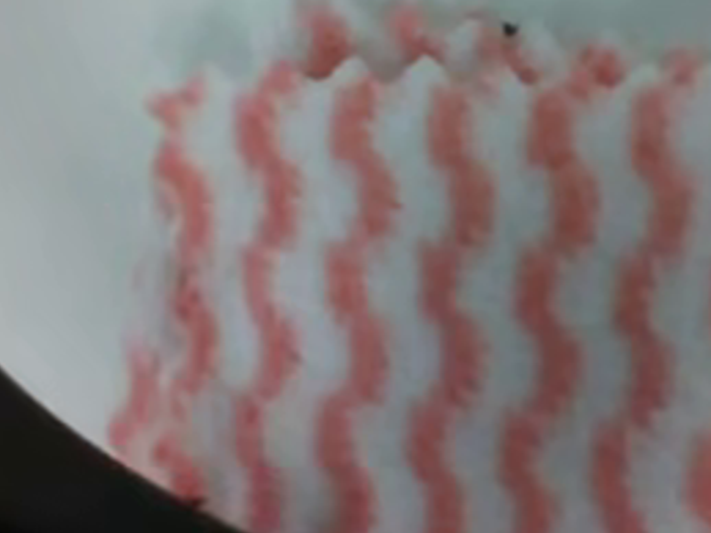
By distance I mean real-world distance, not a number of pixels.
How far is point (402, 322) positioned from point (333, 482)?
0.079 feet

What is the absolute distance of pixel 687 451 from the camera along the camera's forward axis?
211mm

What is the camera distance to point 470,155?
0.227 m

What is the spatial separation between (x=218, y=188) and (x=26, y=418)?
5.5cm

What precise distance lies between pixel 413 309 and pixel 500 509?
0.030 m

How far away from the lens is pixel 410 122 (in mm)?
231

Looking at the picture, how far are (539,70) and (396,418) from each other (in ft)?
0.172

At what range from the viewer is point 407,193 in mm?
230

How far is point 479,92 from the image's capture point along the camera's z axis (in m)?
0.228

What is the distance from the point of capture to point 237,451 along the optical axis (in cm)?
23.9

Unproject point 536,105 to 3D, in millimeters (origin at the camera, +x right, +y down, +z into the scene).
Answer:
(24, -22, 223)

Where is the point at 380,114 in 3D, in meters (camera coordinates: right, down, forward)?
(0.003, -0.021, 0.233)

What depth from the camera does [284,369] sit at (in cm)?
23.7

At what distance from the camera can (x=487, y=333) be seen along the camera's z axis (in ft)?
0.735

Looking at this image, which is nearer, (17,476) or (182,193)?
(17,476)

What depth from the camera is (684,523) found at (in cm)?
21.1

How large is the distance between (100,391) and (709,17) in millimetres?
111

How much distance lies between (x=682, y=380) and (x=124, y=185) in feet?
0.329

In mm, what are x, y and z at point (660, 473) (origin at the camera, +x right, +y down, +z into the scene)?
(39, 26, 212)

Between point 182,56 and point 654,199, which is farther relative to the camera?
point 182,56

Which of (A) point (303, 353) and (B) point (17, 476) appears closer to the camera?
(B) point (17, 476)
